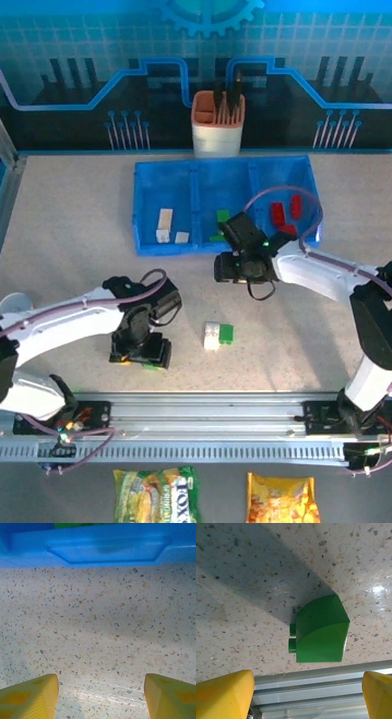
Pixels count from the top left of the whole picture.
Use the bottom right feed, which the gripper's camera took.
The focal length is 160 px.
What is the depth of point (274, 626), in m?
0.120
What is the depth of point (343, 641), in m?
0.089
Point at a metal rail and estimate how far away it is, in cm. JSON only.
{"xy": [338, 686], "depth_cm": 16.6}
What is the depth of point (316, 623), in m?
0.089
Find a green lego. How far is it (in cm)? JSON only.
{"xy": [319, 630], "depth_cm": 8.5}
